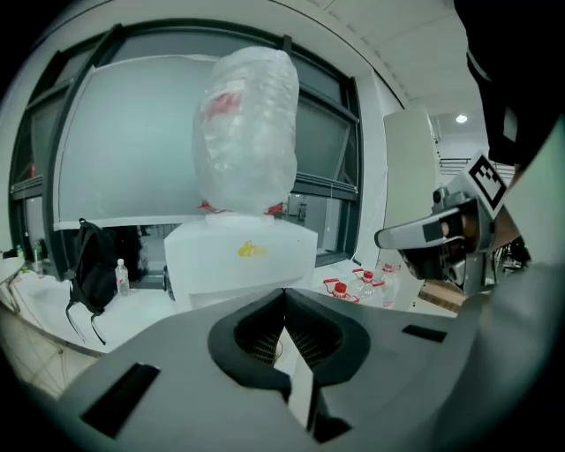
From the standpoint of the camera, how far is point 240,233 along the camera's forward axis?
0.239m

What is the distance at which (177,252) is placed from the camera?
0.191 metres

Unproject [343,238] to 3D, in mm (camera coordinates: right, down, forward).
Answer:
(709, 167, 1478)

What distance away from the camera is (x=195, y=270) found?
208 mm

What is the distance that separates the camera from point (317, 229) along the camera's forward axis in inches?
68.23

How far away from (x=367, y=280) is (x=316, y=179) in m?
0.843

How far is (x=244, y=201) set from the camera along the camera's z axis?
278 millimetres

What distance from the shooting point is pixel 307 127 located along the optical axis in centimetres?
107.2

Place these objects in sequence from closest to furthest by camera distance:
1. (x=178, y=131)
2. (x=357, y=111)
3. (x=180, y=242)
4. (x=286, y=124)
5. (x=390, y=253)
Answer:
(x=180, y=242)
(x=286, y=124)
(x=178, y=131)
(x=390, y=253)
(x=357, y=111)

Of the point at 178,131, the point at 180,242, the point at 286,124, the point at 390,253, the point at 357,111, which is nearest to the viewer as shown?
the point at 180,242

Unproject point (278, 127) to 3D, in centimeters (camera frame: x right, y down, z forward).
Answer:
(-1.1, -21.5, 25.6)

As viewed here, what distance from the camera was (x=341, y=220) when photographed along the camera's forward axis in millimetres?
1519

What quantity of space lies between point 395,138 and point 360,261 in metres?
1.298

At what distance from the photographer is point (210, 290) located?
226 millimetres

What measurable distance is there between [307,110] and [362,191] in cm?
97.6

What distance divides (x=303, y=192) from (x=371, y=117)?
1.228 metres

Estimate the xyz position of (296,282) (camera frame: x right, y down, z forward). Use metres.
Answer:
(0.032, 0.142, 0.311)

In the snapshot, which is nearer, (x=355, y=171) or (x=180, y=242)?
(x=180, y=242)

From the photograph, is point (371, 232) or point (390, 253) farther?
point (371, 232)

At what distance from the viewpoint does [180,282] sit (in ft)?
0.646

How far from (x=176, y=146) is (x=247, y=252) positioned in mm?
894

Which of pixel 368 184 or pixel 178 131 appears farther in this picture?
pixel 368 184

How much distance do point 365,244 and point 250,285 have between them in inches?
53.06
